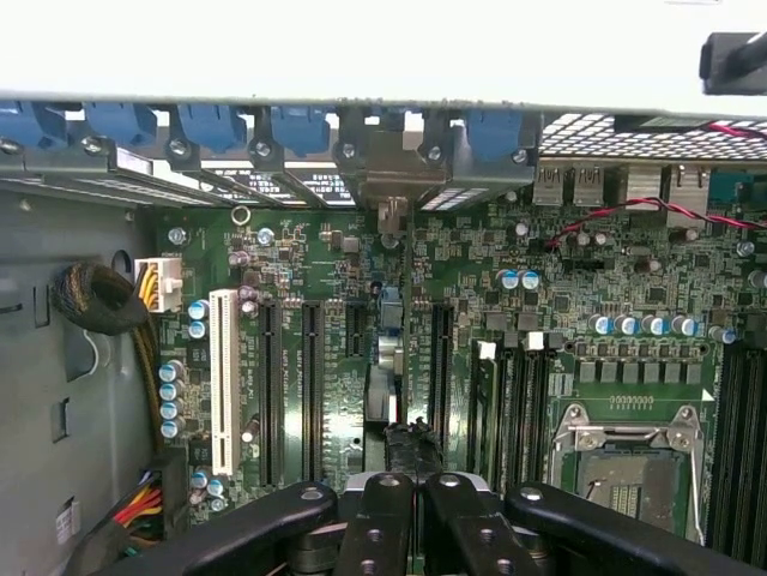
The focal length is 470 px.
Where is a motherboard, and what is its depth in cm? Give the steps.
Pixel: (557, 360)
Endpoints: (161, 353), (722, 374)
Size in pixels = √((722 - 161)² + (374 - 353)²) = 561 px
True size ≈ 27.3 cm
Depth = focal length · true size / size in pixels = 470 · 27.3 / 561 = 22.9 cm
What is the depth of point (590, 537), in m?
0.086
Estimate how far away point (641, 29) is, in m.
0.070
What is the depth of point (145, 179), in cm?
13.3
